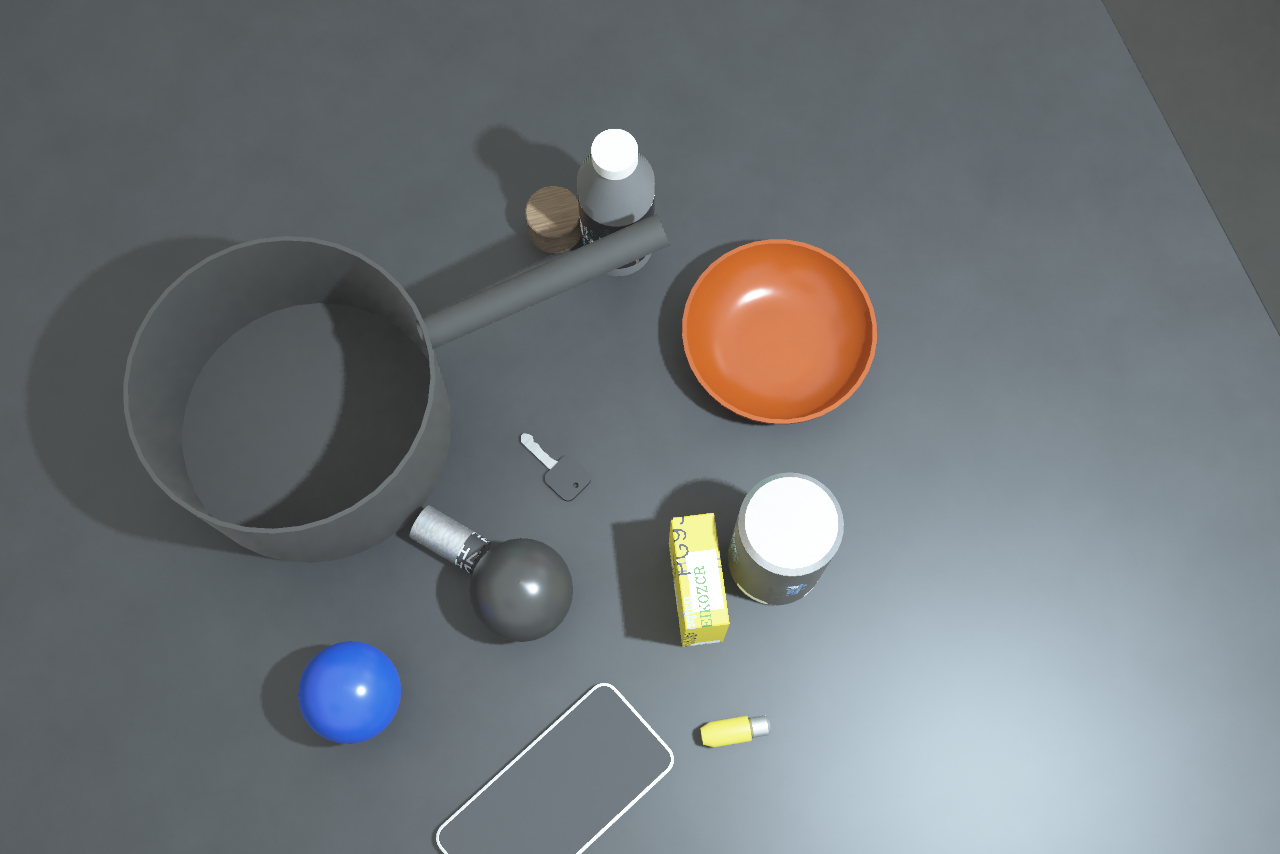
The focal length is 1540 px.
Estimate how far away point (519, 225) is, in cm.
114.2
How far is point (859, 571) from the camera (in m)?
1.072
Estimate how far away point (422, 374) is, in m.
1.107
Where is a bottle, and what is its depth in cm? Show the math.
Position in the image: (614, 190)
Edge pixels: (577, 189), (654, 182)
Span in pixels = sqrt((654 - 577)**2 + (189 - 182)**2) = 77 px
True span ~ 5.2 cm
Distance = focal length * true span / span in pixels = 1540 * 5.2 / 77 = 104.0 cm
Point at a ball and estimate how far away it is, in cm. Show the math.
Position in the image: (349, 692)
Edge pixels: (313, 728), (385, 656)
Span in pixels = sqrt((385 - 313)**2 + (728 - 656)**2) = 102 px
True span ~ 6.5 cm
Distance = focal length * true span / span in pixels = 1540 * 6.5 / 102 = 98.1 cm
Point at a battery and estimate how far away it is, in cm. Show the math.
Position in the image: (449, 538)
Edge pixels: (416, 519), (480, 557)
Span in pixels = sqrt((480 - 416)**2 + (557 - 519)**2) = 74 px
True span ~ 5.2 cm
Distance = focal length * true span / span in pixels = 1540 * 5.2 / 74 = 108.2 cm
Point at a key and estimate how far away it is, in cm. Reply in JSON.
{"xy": [560, 471], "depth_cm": 108.8}
